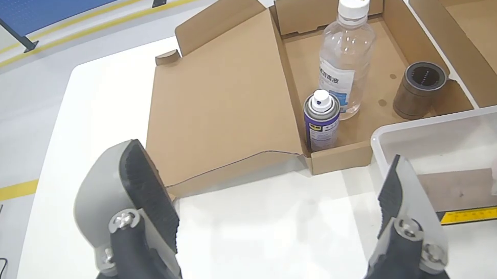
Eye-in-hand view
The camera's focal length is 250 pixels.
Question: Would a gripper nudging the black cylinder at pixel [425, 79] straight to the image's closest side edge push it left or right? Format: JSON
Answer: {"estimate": "right"}

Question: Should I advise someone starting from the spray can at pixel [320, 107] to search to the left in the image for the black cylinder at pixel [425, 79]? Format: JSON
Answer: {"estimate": "no"}

